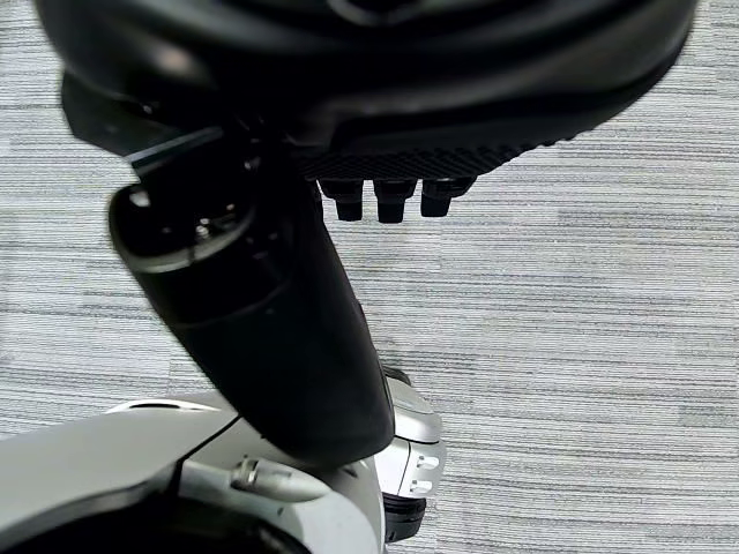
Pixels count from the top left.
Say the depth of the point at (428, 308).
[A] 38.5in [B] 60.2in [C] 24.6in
C
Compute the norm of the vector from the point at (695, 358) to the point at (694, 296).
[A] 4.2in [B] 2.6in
A
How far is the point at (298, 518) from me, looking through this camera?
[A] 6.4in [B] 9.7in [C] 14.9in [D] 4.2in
D
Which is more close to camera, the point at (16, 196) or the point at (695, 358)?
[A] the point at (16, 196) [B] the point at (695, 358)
B
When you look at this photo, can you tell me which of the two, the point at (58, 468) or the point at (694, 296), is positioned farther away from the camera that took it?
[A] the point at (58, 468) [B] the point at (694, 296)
B
